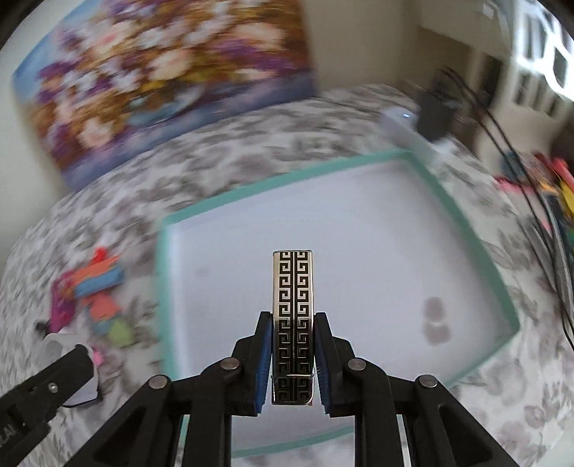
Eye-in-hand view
From the look of it, the spot at column 396, row 280 is 0.19 m from the camera.
The spot at column 436, row 138 sits deeper in the scene than the tray near column 475, row 239, by 0.07 m.
Relative to the camera, the spot at column 366, row 183 sits at a depth of 0.26 m.
From the look of it, the spot at column 435, row 250 is 0.20 m from the camera.
In this image, the depth of the spot at column 367, row 353 is roughly 0.16 m.
Along the camera's viewing axis, the spot at column 432, row 306 is 0.17 m out.
The spot at column 426, row 163 sits 0.27 m from the camera.
